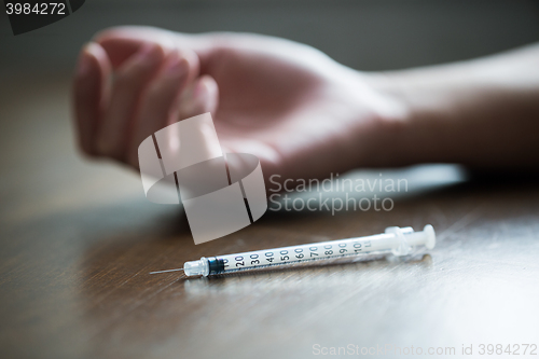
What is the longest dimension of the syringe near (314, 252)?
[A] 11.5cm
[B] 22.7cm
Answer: [A]
